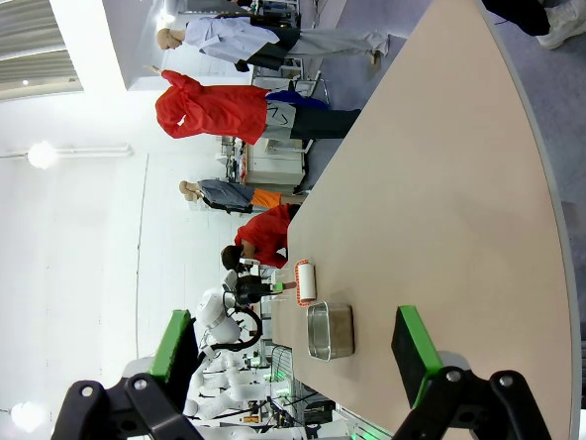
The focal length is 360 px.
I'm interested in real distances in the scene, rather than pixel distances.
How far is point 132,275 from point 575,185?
4.826m

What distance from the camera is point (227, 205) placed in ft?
16.652

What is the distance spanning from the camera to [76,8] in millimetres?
2654

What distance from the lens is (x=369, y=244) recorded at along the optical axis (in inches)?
25.53

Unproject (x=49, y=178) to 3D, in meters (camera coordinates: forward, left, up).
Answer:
(4.499, 3.647, 0.622)

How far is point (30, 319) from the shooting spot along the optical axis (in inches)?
148.80

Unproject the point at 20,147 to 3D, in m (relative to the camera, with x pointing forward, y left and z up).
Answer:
(4.379, 4.271, 1.144)

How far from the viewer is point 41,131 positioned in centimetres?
424.7

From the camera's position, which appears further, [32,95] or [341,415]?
[32,95]

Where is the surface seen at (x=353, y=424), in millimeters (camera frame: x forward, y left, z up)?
(981, -187, -636)

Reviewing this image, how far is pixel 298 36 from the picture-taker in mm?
2250

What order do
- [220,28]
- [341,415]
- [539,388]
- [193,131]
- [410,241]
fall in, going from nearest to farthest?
[539,388] → [410,241] → [341,415] → [220,28] → [193,131]

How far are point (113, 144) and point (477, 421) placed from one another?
564.7cm

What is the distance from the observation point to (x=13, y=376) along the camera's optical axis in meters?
3.411

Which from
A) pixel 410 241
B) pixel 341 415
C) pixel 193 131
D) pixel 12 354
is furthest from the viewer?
pixel 12 354

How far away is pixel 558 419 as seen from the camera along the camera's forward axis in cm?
21.1

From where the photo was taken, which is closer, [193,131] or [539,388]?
[539,388]

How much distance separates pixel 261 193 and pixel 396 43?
3041 millimetres

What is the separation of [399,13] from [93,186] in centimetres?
458.6

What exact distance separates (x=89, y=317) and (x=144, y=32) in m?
3.825

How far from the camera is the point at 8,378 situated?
11.056 feet

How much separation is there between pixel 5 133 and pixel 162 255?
10.454 ft

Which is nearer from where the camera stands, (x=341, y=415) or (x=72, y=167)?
(x=341, y=415)
